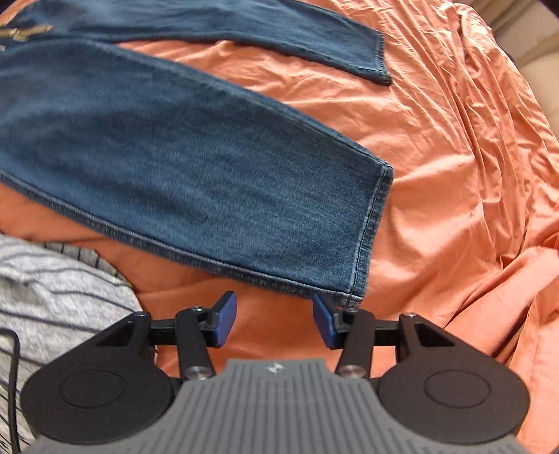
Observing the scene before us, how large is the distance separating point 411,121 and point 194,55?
30.7cm

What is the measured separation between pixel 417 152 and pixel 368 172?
116 millimetres

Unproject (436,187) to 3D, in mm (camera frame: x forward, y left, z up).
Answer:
(287, -204, 63)

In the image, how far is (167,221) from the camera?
8.12 inches

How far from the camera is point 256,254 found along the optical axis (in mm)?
207

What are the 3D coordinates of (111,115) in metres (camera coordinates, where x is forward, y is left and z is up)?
(0.215, 0.182, 0.131)

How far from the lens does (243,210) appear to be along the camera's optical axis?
225 mm

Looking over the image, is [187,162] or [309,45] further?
[309,45]

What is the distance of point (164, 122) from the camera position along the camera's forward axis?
9.03 inches

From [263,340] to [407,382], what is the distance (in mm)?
169

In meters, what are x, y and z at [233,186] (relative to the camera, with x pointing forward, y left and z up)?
(0.229, 0.041, 0.044)

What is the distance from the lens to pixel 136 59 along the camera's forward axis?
23.0 centimetres

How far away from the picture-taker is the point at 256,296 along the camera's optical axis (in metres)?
0.208

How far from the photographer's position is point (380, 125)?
288mm

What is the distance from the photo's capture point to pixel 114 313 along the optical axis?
0.554 ft

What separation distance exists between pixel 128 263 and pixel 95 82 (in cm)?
23.7

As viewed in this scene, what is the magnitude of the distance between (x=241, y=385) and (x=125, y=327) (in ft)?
0.169

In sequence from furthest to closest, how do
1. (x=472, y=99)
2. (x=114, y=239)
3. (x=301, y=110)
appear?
(x=472, y=99)
(x=301, y=110)
(x=114, y=239)

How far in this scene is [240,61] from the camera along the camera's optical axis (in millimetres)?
274

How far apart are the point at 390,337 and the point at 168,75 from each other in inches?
12.38

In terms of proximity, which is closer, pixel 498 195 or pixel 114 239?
pixel 114 239

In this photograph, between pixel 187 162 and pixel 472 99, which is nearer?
pixel 187 162

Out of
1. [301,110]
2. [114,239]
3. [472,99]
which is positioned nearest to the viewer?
[114,239]
